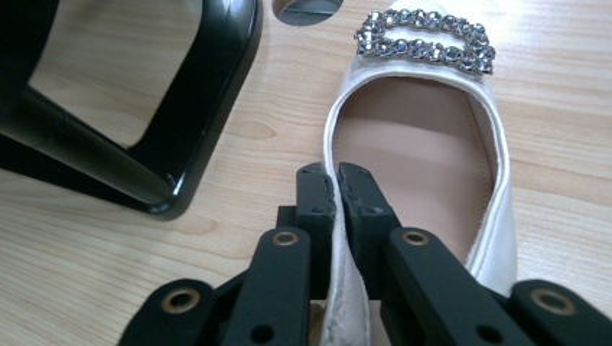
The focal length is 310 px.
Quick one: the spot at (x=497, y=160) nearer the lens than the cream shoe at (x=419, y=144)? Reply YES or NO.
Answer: YES.
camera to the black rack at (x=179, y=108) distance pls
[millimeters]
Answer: 179 mm or so.
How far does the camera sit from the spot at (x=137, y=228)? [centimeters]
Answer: Roughly 16.8 cm from the viewpoint.
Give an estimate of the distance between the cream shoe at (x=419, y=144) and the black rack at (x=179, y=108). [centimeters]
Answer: The distance is about 13.3 cm.
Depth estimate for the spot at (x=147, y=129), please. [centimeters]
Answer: Close to 17.7 cm.
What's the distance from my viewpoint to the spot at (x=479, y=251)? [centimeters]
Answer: 9.0 cm from the camera.
